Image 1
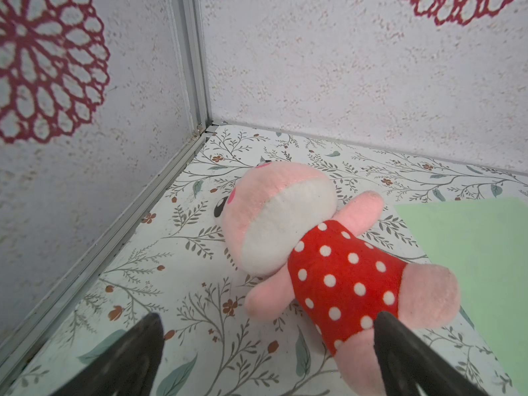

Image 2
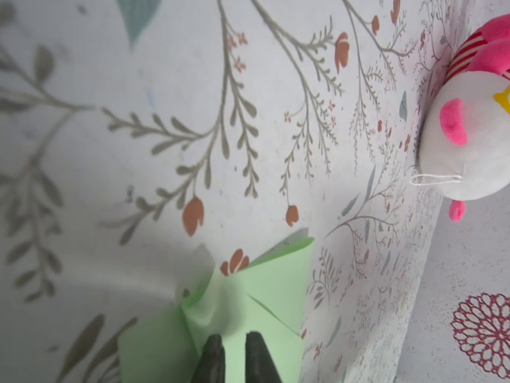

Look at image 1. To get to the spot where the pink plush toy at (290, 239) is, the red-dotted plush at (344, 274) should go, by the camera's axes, 4 cm left, 2 cm up and 2 cm forward.
